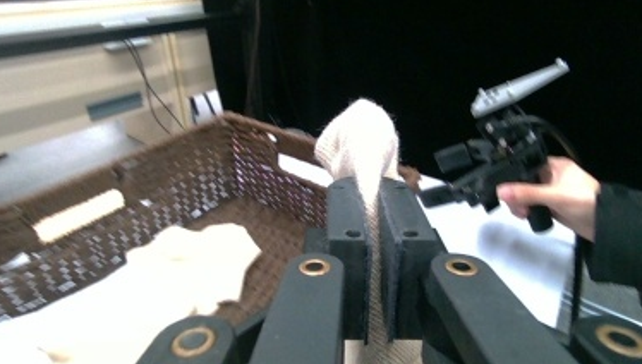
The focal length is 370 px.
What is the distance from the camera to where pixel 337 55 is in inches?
59.74

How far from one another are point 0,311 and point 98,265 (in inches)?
3.21

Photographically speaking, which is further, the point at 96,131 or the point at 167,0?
the point at 96,131

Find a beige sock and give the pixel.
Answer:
[361, 150]

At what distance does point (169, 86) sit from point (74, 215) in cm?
144.4

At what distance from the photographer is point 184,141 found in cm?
42.8

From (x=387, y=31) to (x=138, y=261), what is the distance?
1.205m

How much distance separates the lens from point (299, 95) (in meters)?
1.728

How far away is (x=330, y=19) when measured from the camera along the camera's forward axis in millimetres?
1471

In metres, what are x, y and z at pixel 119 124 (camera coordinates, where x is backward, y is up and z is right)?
(-2.255, 0.344, -1.209)

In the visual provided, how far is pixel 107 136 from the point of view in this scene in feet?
6.969

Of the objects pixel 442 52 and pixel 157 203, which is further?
pixel 442 52

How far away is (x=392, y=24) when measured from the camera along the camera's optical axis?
130.7cm

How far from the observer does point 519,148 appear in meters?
0.364

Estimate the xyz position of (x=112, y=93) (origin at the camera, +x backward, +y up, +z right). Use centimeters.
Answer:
(-148.9, 35.0, -82.5)

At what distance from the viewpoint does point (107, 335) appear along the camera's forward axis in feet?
0.976

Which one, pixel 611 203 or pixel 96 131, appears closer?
pixel 611 203

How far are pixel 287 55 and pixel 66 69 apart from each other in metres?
0.831
